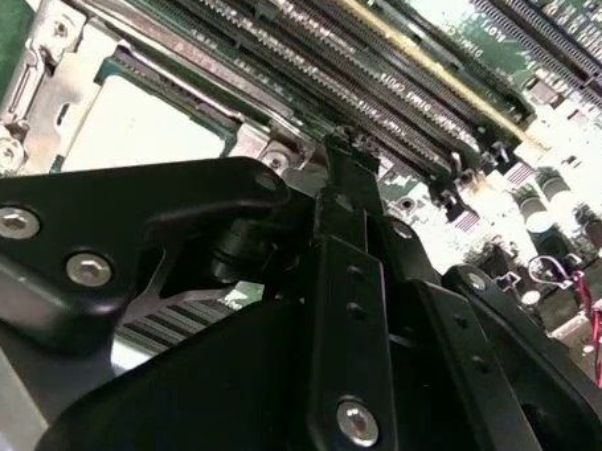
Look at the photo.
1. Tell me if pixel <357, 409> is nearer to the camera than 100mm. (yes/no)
Yes.
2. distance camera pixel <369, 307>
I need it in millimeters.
Maybe 86mm.
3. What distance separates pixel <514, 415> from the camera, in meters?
0.077m, roughly.
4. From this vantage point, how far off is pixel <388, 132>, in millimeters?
About 153mm from the camera.
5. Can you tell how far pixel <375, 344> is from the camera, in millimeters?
Roughly 79mm from the viewpoint.
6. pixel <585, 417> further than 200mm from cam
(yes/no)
No.
